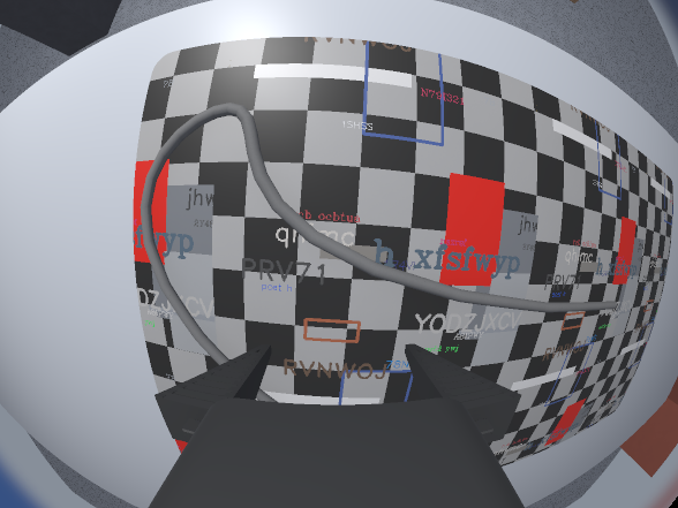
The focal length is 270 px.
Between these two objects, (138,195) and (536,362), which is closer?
(138,195)

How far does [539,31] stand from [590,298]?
59.86 inches

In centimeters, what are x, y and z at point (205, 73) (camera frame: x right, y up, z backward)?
(-6.6, 9.0, -9.9)

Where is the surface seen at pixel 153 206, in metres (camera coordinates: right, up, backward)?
(-0.093, 0.023, -0.110)

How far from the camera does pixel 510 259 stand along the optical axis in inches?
4.77

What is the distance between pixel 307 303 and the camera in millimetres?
121

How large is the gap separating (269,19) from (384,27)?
60 mm

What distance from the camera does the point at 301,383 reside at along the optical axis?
0.129 metres

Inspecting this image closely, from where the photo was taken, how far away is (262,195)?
112 mm

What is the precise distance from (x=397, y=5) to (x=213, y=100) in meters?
0.110

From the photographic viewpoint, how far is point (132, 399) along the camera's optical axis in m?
0.132

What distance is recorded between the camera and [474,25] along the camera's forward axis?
3.86 inches

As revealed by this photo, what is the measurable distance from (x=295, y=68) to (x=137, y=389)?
0.219 meters

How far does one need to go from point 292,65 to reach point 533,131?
0.132m

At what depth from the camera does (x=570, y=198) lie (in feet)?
0.383

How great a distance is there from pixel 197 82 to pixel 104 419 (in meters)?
0.276

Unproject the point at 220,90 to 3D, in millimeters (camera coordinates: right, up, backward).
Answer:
(-56, 78, -102)

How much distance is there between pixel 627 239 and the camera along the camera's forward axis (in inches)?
4.88

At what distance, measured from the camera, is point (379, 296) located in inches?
4.78
